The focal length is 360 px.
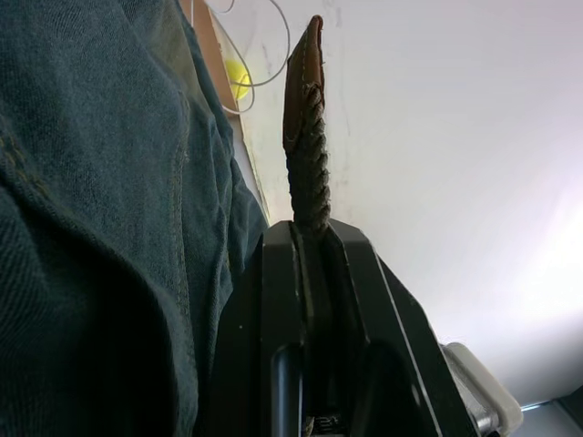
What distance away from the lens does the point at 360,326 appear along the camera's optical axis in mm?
60

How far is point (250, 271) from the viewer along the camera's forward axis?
7.1cm

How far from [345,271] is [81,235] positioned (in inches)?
2.33

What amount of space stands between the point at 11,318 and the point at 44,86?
6.0 centimetres

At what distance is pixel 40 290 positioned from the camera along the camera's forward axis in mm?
66

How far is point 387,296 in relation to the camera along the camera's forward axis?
64mm

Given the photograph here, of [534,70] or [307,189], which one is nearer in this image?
[307,189]

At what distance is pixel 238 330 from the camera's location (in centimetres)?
6.2

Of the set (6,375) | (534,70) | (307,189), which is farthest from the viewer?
(534,70)

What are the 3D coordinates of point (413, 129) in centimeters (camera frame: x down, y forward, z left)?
(-20.2, 82.8, -28.0)

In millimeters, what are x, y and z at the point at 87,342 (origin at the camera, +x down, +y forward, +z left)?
(28, 77, 45)

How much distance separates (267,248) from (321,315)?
17mm

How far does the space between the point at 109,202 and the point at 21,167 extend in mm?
34

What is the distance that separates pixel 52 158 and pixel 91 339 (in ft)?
0.15

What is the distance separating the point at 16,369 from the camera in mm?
63

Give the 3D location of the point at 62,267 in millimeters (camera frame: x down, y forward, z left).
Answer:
(11, 77, 50)

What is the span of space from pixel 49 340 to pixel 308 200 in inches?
2.36

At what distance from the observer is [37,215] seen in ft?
0.24

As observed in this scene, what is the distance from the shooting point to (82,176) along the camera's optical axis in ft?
0.31

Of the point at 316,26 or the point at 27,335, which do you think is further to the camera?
the point at 316,26

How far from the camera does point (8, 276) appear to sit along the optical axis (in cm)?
6.4

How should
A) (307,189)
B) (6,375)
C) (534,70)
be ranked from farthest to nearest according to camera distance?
(534,70) > (307,189) > (6,375)
